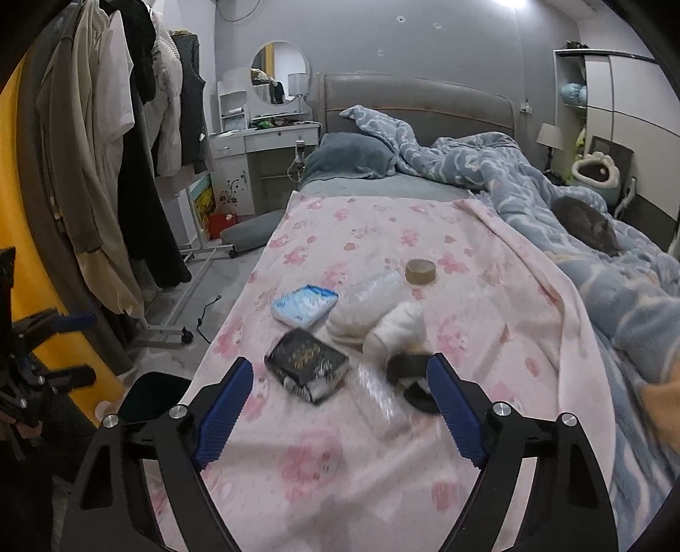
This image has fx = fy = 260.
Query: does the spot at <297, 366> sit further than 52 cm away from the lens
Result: No
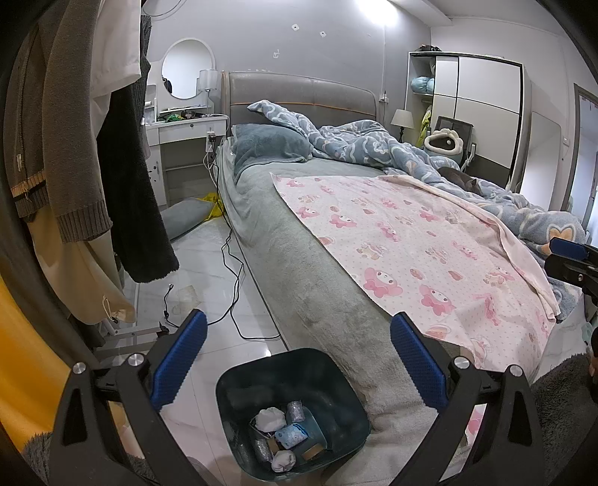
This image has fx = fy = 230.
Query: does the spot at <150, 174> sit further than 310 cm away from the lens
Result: No
